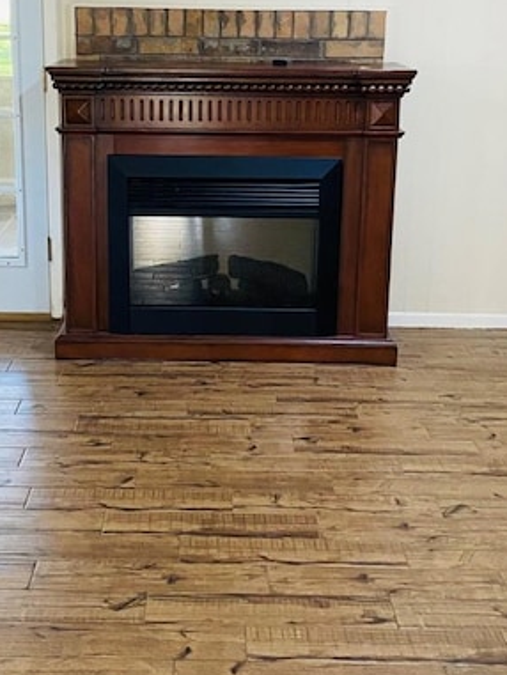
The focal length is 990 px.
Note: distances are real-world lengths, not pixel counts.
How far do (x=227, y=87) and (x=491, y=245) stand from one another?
1.44 meters

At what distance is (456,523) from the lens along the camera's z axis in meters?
2.76

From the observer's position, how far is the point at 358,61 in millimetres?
4131

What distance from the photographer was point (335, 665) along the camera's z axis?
215 cm

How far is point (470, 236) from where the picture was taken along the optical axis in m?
4.38

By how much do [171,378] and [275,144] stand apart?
3.22 feet

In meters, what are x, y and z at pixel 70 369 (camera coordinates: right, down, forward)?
(-0.71, 0.12, 3.82)

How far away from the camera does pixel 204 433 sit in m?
3.27

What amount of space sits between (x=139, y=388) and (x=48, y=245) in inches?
40.0

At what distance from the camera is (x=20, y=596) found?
2327mm

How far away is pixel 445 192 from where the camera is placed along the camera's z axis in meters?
4.32

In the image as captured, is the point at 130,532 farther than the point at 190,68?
No

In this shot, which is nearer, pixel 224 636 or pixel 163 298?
pixel 224 636

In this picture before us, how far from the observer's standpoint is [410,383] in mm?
3803

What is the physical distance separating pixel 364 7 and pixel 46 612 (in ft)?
9.42

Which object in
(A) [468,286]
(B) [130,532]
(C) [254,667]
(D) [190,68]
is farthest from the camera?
(A) [468,286]

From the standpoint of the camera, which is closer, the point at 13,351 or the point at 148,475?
the point at 148,475

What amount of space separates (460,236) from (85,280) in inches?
64.8

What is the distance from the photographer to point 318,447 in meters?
3.20

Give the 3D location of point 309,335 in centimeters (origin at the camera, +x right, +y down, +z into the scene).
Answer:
(22, -1, 399)

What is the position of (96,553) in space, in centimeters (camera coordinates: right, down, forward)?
(-40, 55, 252)

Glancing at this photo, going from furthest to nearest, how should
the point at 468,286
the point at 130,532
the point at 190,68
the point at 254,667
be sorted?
the point at 468,286
the point at 190,68
the point at 130,532
the point at 254,667

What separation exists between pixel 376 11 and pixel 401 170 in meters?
0.67
